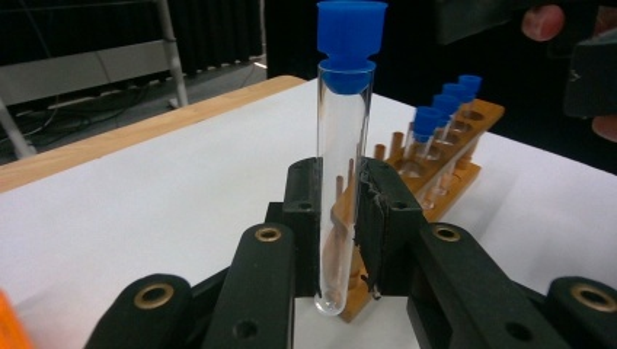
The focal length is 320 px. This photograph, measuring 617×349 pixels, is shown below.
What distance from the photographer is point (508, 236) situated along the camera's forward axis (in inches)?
11.40

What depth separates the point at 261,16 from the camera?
7.965ft

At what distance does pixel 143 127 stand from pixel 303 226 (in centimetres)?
45.8

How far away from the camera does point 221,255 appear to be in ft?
0.849

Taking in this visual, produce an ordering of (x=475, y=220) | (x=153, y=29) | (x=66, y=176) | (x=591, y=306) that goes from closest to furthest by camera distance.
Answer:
(x=591, y=306) → (x=475, y=220) → (x=66, y=176) → (x=153, y=29)

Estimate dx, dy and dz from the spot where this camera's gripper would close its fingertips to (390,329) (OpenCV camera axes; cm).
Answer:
(4.6, 9.8, 10.0)

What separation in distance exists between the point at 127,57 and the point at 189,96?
49.0cm

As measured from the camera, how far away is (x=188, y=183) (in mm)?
330

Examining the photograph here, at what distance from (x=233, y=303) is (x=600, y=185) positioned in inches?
18.17

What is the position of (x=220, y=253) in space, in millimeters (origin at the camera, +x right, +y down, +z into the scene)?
(-73, 65, 260)

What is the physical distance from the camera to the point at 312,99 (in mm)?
517

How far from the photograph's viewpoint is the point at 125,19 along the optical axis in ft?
5.781

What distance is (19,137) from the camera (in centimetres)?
131.4

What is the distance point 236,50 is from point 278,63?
3.594 feet

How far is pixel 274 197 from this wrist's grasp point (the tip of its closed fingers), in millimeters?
212

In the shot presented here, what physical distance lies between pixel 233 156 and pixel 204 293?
315mm

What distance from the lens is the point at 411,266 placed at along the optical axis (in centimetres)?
7.9

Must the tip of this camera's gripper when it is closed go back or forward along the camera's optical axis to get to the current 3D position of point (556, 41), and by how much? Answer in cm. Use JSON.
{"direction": "forward", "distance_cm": 5.2}

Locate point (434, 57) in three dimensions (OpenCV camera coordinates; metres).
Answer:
(0.363, -0.341, 0.911)

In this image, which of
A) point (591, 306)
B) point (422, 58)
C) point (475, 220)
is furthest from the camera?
point (422, 58)

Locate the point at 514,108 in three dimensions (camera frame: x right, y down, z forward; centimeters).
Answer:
(52.9, -17.2, 80.7)

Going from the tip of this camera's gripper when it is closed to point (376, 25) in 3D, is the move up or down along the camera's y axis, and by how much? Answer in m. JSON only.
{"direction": "up", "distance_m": 0.036}

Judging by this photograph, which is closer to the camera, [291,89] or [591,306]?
[591,306]

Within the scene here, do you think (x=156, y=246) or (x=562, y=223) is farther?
(x=562, y=223)

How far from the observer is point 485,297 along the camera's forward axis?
0.176ft

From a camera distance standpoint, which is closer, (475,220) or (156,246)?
(156,246)

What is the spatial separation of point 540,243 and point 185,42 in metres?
2.287
